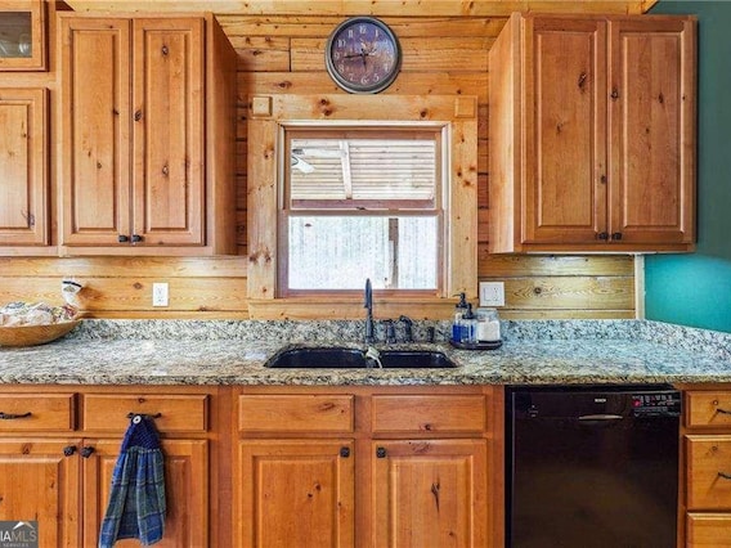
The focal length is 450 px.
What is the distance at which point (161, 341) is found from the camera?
86.0 inches

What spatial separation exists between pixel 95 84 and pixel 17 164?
487 mm

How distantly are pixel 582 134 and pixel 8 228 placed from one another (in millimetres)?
2483

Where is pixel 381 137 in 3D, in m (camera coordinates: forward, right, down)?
(2.27, 0.08, -0.69)

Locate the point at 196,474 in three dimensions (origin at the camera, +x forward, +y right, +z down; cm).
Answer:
(157, -59, 70)

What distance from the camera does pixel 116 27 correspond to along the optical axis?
6.19 feet

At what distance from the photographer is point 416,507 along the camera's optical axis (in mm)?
1572

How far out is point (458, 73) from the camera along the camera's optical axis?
223 centimetres

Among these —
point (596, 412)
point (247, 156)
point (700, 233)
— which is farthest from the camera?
point (247, 156)

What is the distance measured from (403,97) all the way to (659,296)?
1.56m

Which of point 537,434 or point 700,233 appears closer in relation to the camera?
point 537,434

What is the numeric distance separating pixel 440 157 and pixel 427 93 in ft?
1.04

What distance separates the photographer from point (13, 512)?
5.19ft

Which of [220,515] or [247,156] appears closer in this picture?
[220,515]

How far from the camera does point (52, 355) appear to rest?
1842 millimetres

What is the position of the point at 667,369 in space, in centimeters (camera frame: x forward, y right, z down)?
(160, 108, 34)

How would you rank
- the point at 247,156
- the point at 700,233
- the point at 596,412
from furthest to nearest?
the point at 247,156
the point at 700,233
the point at 596,412

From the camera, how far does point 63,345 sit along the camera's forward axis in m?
2.07

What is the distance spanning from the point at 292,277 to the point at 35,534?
4.58ft

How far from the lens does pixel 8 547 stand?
1571 mm

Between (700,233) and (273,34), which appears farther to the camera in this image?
(273,34)

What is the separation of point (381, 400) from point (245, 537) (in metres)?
0.68

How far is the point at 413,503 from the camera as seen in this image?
157 cm
